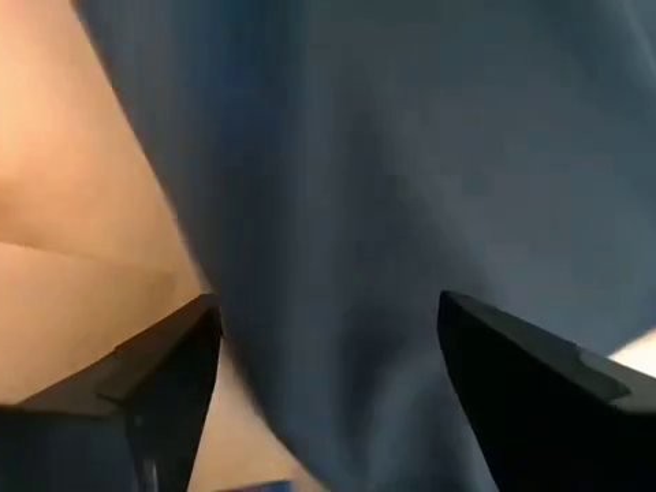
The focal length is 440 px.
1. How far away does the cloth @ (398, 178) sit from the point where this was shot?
~5.5 in
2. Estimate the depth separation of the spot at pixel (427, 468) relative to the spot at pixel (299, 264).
~1.3 in
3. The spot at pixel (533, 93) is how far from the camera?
~6.5 in
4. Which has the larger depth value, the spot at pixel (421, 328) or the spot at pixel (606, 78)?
The spot at pixel (606, 78)
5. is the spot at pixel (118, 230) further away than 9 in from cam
Nope
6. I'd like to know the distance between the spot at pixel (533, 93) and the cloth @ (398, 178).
~2.6 in
